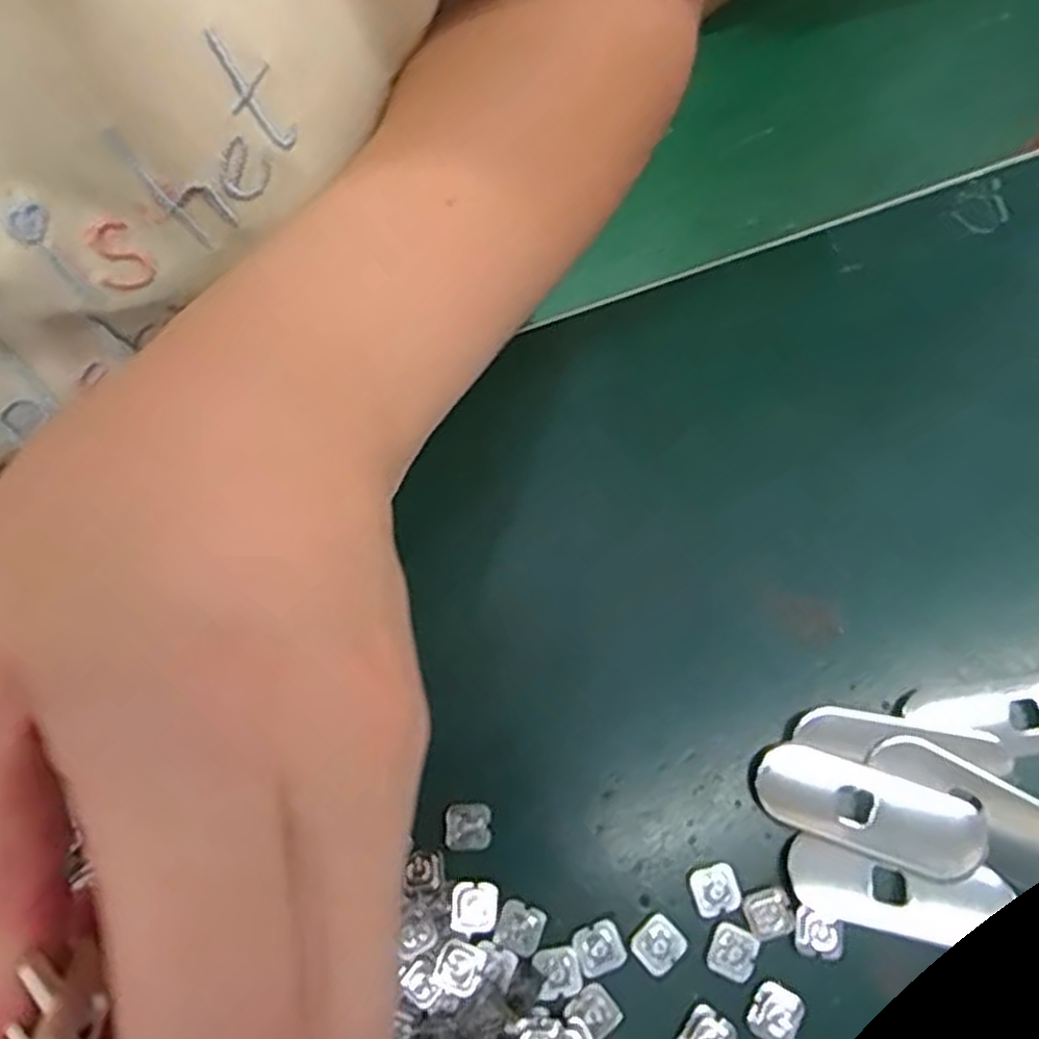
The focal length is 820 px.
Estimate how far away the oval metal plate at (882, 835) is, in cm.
18.9
